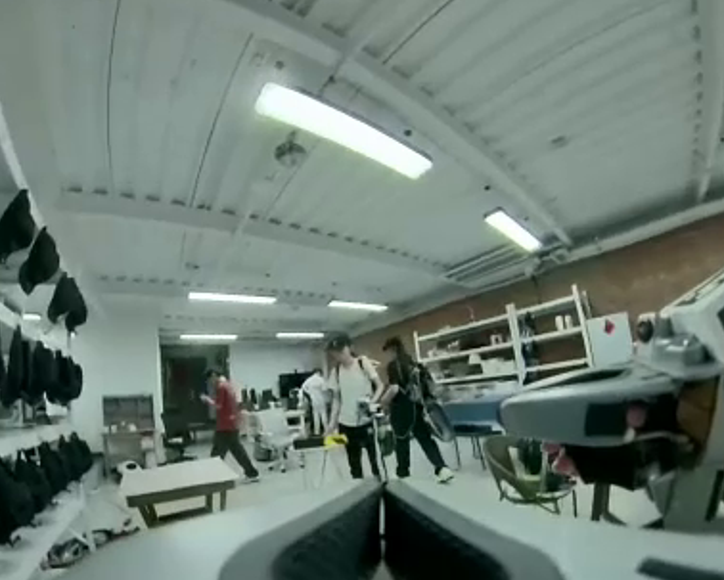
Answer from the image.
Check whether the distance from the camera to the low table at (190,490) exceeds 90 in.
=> No.
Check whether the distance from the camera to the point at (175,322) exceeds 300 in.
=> No.
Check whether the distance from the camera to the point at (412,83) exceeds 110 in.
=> No.
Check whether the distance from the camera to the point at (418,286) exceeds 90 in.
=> Yes.
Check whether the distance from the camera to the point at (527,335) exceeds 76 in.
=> Yes.
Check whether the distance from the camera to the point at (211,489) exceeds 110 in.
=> No.
